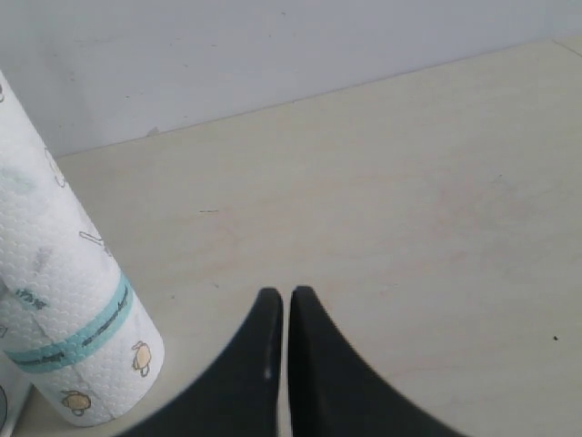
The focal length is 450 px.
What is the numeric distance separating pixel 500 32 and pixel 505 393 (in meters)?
0.53

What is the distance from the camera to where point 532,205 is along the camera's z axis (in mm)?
378

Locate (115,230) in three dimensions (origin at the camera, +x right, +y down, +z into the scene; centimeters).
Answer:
(-19.4, 3.5, 50.2)

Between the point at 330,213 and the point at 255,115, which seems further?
the point at 255,115

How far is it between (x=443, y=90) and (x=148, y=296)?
43.9cm

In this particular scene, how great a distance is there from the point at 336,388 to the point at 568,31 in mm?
725

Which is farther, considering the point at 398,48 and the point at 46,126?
the point at 46,126

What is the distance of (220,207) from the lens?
0.49 metres

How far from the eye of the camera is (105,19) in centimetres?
59.7

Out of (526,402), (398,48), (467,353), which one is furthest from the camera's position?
(398,48)

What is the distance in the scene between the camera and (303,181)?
1.610 feet

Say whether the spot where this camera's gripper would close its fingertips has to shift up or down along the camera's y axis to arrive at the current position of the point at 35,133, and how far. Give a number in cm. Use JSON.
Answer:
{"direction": "up", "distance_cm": 6.9}

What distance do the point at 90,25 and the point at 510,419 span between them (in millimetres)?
630

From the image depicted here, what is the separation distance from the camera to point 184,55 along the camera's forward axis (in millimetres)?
629

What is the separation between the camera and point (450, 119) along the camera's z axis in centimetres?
52.3

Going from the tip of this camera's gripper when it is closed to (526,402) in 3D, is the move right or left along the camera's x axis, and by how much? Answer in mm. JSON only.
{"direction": "right", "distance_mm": 133}

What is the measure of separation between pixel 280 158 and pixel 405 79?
0.23 meters

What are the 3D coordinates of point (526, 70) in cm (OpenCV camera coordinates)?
(30.0, -16.4, 57.5)

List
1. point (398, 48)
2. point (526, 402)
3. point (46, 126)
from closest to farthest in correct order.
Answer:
point (526, 402) → point (398, 48) → point (46, 126)

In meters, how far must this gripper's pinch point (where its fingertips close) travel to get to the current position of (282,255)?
0.28

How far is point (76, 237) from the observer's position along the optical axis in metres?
0.26

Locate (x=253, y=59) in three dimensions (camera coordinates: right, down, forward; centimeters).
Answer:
(-5.1, -19.8, 63.5)

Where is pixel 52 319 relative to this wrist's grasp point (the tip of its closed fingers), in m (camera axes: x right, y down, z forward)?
(-0.135, 0.036, 0.138)

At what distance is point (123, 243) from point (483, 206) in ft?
1.17

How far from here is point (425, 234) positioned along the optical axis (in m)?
0.38

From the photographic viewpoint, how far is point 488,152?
0.45 metres

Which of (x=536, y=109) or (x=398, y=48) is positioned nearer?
(x=536, y=109)
